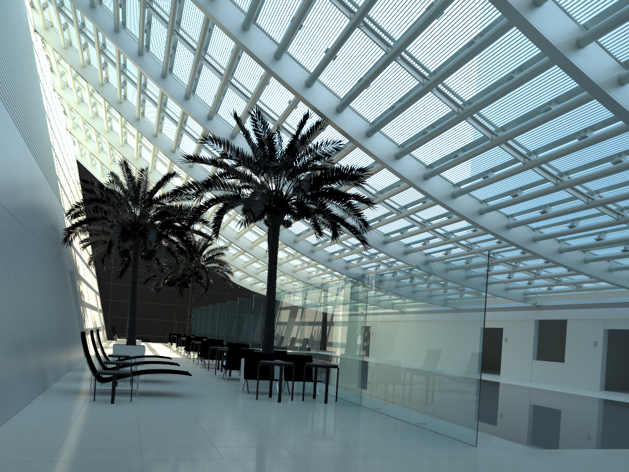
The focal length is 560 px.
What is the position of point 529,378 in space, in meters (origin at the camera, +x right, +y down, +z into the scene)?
(9.21, 6.02, 23.13)

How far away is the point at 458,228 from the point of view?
1837 centimetres

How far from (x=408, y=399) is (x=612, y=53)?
6430mm

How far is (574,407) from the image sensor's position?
13379mm

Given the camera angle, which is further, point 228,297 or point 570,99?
point 228,297

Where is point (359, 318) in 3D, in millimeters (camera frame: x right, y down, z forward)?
(908, 1647, 11029)

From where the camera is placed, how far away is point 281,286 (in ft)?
127

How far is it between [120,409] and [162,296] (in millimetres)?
35115

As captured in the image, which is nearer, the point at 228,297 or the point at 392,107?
the point at 392,107

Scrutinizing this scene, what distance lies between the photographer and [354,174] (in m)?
13.3

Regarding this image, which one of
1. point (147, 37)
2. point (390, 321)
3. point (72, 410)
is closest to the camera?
point (72, 410)

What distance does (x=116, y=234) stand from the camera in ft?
56.7

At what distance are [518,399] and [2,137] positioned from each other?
13559 millimetres

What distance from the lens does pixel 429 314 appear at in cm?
874

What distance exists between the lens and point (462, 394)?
24.8 feet

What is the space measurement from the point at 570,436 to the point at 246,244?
2479 centimetres

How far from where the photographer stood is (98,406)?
853cm

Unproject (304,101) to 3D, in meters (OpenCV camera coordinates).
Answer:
(-0.24, -3.25, 14.56)

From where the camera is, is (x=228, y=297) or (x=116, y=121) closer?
(x=116, y=121)

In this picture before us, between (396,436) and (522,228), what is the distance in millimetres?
10157

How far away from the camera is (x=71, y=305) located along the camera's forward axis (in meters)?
18.1

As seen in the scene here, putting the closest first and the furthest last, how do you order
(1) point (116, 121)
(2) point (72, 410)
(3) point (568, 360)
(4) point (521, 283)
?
(2) point (72, 410)
(3) point (568, 360)
(4) point (521, 283)
(1) point (116, 121)

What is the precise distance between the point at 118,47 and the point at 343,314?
1328 cm
